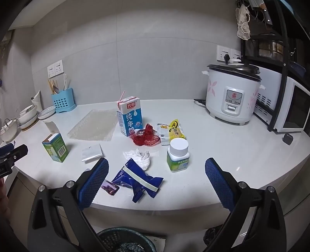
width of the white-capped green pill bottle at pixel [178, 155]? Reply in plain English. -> roughly 1.8 inches
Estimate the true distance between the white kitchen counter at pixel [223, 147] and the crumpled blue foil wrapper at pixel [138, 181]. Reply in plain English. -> Straight line: 9.9 inches.
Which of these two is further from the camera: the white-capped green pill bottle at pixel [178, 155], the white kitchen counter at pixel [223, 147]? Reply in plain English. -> It's the white kitchen counter.
